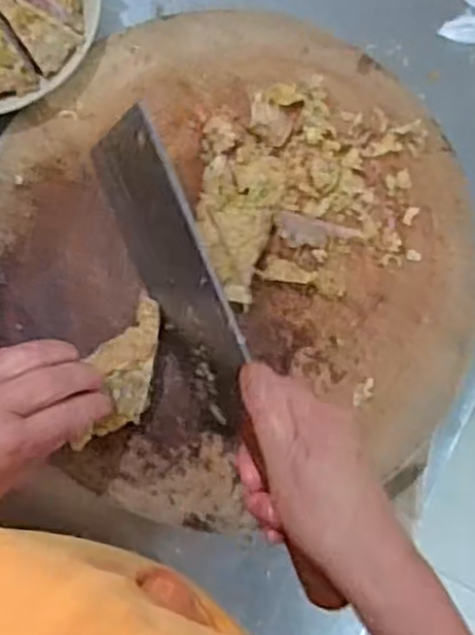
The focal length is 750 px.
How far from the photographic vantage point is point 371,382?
1.703ft

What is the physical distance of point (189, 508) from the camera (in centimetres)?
49.0

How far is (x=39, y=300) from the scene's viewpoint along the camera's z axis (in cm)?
46.8

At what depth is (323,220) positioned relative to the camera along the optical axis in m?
0.520

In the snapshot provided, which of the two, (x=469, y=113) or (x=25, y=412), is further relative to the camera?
(x=469, y=113)

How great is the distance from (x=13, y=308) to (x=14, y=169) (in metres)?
0.091

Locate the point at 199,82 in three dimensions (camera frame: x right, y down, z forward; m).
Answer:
(-0.027, -0.160, 0.507)

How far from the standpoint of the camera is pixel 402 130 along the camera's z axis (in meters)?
0.528

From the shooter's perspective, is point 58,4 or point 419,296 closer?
point 58,4

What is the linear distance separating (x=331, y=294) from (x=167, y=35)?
0.209 m

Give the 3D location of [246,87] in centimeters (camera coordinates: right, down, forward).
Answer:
(0.4, -15.7, 51.2)

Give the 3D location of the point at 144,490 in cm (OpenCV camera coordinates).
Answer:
(-6.1, 11.1, 48.3)

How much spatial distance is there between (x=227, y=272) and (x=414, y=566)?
0.209 metres

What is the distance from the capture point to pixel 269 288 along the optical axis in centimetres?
51.6

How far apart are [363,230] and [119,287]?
0.171m

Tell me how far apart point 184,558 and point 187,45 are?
353mm

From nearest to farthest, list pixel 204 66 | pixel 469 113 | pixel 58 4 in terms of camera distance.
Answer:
pixel 58 4 → pixel 204 66 → pixel 469 113

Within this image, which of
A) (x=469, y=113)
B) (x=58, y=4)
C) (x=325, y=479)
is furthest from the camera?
(x=469, y=113)

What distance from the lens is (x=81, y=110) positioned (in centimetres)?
48.6

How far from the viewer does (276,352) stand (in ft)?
1.679

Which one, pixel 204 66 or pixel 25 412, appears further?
pixel 204 66

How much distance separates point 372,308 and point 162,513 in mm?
196

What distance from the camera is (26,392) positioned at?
0.401 m
